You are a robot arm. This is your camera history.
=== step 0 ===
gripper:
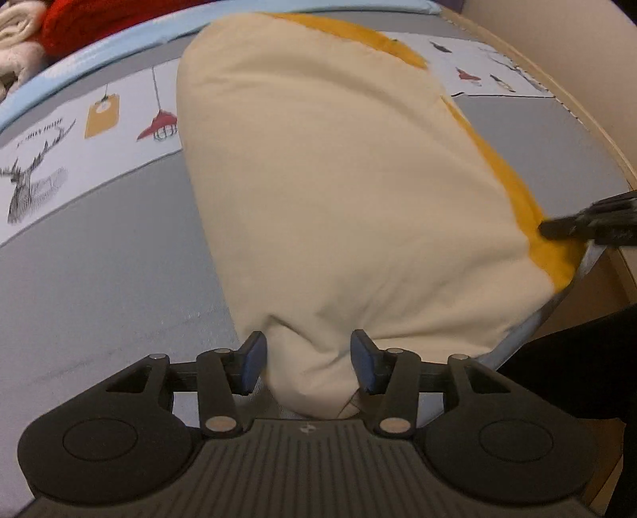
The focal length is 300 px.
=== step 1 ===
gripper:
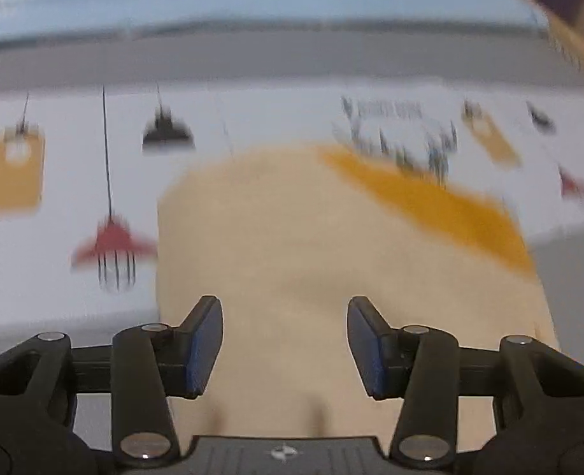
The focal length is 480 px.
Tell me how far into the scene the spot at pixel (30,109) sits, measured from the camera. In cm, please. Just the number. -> 48.2
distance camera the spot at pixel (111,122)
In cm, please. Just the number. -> 49.7
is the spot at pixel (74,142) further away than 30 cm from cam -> Yes.
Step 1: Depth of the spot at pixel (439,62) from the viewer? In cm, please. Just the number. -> 76.5
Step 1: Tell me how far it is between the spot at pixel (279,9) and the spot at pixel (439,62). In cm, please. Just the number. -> 29.4
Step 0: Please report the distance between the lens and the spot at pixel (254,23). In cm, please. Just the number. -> 22.0
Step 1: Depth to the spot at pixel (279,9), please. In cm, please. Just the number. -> 73.8
